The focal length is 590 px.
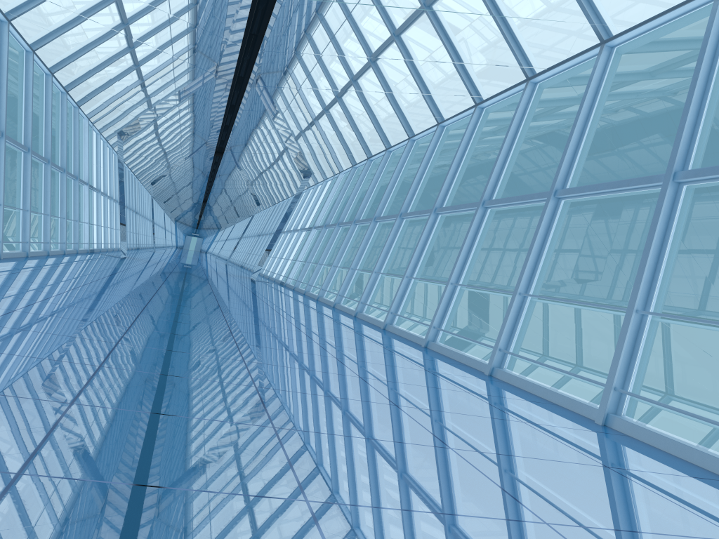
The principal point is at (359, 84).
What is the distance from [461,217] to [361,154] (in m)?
15.9

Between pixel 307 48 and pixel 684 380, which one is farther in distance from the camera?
pixel 684 380

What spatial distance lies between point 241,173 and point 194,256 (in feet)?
93.4

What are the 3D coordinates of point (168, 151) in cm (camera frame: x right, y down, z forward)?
(-693, 246, 2160)

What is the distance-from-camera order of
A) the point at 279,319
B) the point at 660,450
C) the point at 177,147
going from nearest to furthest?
the point at 660,450 → the point at 279,319 → the point at 177,147

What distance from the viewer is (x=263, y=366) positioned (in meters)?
4.84

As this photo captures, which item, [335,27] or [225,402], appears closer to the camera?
[225,402]

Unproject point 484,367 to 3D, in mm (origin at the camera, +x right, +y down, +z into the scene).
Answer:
(1467, 3316, 6960)

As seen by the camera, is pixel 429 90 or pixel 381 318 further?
pixel 381 318

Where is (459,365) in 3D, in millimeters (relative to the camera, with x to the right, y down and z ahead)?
(1213, 3407, 7205)

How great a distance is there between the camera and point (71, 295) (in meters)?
7.27

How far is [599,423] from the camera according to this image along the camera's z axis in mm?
4878

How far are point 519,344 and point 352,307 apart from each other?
1264 cm

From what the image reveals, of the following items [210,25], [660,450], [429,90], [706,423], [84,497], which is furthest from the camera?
[706,423]

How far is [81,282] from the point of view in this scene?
9.18 m

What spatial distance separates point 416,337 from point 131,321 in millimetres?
4661

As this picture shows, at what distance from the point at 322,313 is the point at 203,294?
7.59 feet

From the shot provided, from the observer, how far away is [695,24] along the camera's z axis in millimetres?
49622

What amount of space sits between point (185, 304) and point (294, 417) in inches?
230

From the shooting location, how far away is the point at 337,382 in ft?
15.4

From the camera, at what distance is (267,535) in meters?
1.89

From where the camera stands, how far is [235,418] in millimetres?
3156

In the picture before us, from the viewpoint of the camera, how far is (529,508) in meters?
2.57
